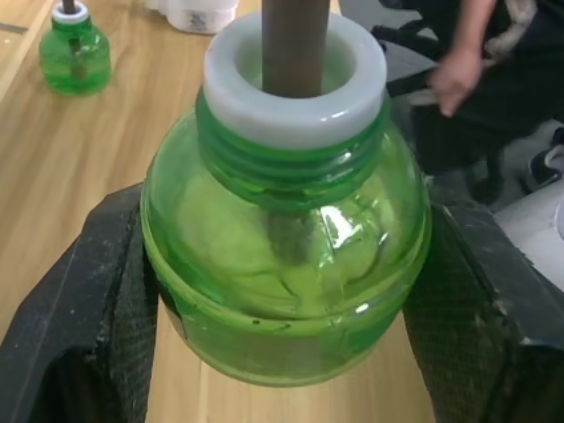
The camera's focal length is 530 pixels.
In this image, the depth of the scuffed white plastic cap at (268, 120) is roughly 0.06 m.
The physical width of the green bottle at (286, 206) comes out to 0.04 m.
